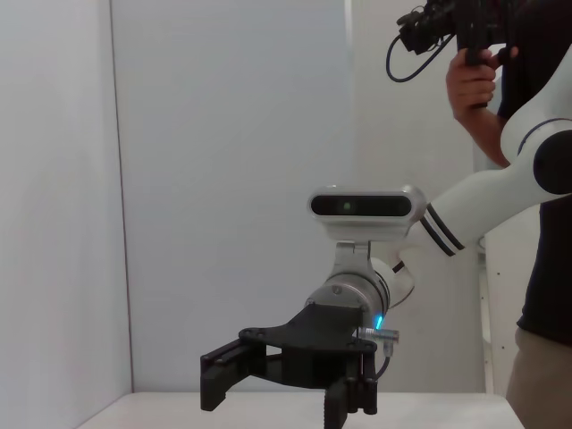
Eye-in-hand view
Q1. camera distance: the person near (475,88) less than the surface at (513,188)? Format: JSON
A1. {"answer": false}

Q2. How far does the camera sit from the surface at (200,205), in cm? Format: JSON
A2. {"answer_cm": 83.2}

Q3. ok so the surface at (130,168) and the surface at (380,81), which one is further away from the camera in this shot
Format: JSON
A3. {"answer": "surface at (380,81)"}

Q4. Measure the surface at (143,108) to the person near (475,88), straight line. [cm] Format: JSON
A4. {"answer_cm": 48.7}

Q5. What's the depth of the surface at (117,317) in this frame, in cm? Format: JSON
A5. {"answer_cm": 82.1}

